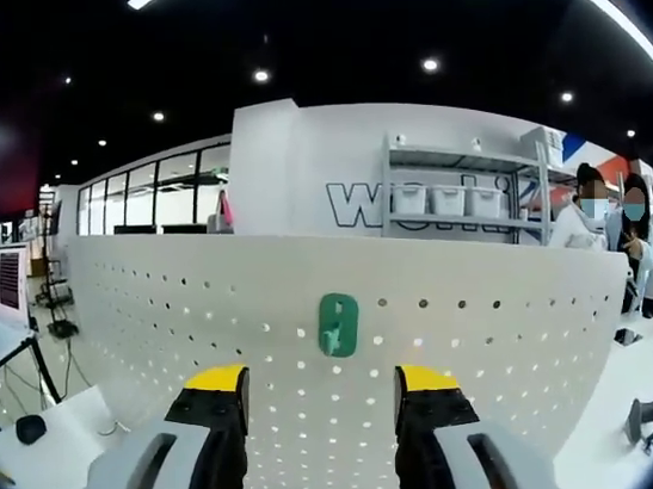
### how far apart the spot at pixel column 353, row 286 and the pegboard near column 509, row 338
12cm

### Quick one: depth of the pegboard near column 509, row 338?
13cm

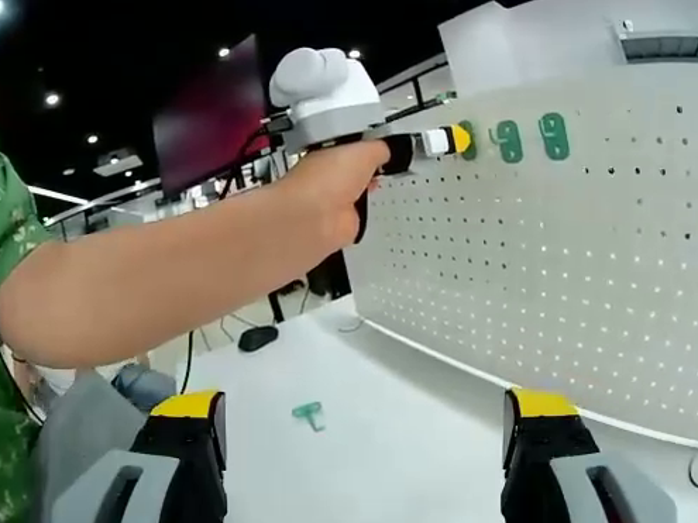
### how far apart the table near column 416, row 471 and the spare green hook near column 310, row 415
18cm

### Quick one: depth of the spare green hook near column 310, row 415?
39cm

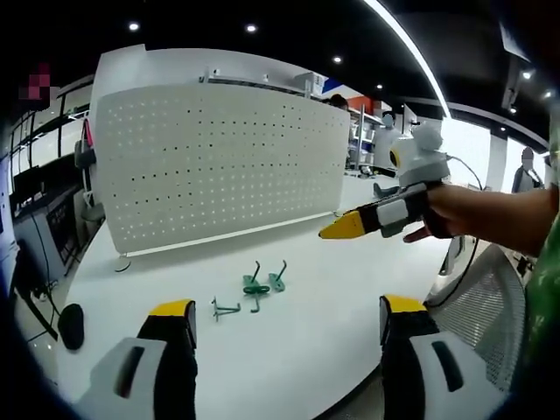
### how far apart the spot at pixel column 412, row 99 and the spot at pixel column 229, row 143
557cm

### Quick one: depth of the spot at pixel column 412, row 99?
339cm

